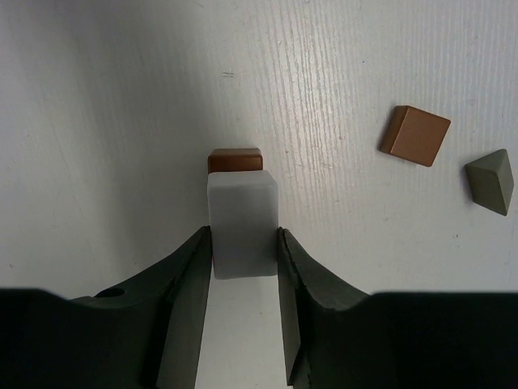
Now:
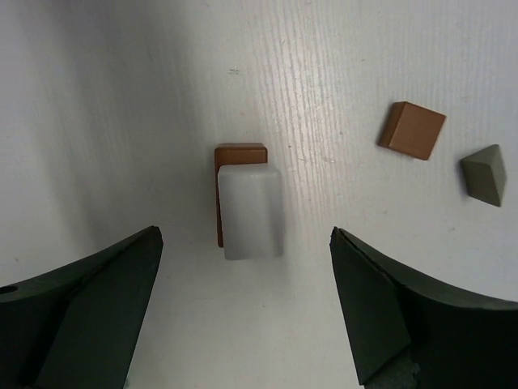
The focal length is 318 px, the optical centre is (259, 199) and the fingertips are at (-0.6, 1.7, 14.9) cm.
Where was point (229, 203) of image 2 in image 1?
[220, 214]
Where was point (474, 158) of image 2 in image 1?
[480, 164]
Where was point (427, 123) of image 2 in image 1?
[430, 128]
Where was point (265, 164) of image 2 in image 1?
[260, 172]
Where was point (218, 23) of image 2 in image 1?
[211, 24]
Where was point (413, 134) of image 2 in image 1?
[416, 140]
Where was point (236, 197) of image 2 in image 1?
[228, 209]
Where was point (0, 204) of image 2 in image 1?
out of view
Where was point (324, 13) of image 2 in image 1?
[322, 12]
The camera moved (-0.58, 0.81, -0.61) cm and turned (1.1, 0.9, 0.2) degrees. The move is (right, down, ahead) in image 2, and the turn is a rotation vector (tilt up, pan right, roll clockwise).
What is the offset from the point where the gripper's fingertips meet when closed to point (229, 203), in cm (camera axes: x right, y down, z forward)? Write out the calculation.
In image 1: (220, 214)
Lens distortion: small
Corrected for the turn = (220, 214) rotated by (-1.1, -0.9, -0.2) degrees = (215, 220)
Parallax in y = 220 - 203 = 17 px
Pixels from centre = 220 - 199 = 21 px
Depth = (focal length * move down - pixels from centre * move ahead) / parallax = (318 * 0.81 - 21 * (-0.61)) / 17 = (257.58 - (-12.81)) / 17 = 270.39 / 17 = 15.9 cm
Right of the camera = (x - centre x) * depth / focal length = (229 - 259) * 15.9 / 318 = -1.5 cm
Down from the camera = (y - centre y) * depth / focal length = (203 - 199) * 15.9 / 318 = 0.2 cm
Offset = (right, down, depth) - fingertips = (-1.5, 0.2, 15.9) - (-0.6, 1.7, 14.9) = (-0.9, -1.5, 1.0) cm
Would the fingertips close on that exact spot? no
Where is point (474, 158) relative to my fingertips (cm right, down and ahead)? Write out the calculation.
In image 1: (480, 164)
Lens distortion: small
Corrected for the turn = (480, 164) rotated by (-1.1, -0.9, -0.2) degrees = (472, 170)
Parallax in y = 170 - 158 = 12 px
Pixels from centre = 170 - 199 = -29 px
Depth = (focal length * move down - pixels from centre * move ahead) / parallax = (318 * 0.81 - (-29) * (-0.61)) / 12 = (257.58 - 17.69) / 12 = 239.89 / 12 = 20.0 cm
Right of the camera ≈ 13.7 cm
Down from the camera ≈ -2.6 cm
Offset = (right, down, depth) - fingertips = (13.7, -2.6, 20.0) - (-0.6, 1.7, 14.9) = (14.3, -4.3, 5.1) cm
Would the fingertips close on that exact spot? no
